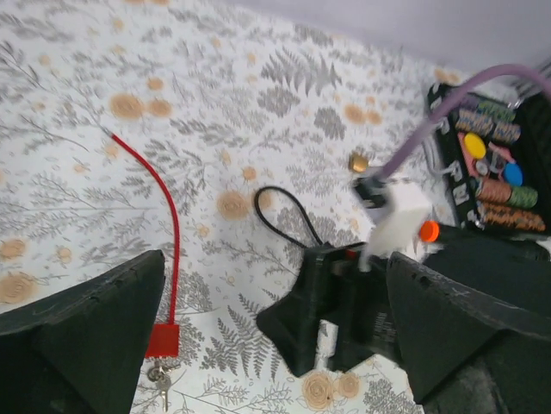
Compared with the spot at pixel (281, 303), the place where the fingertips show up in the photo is higher.
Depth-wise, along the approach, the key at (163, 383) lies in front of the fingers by 2.1 cm.
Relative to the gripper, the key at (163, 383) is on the left.
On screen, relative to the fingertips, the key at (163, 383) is lower.
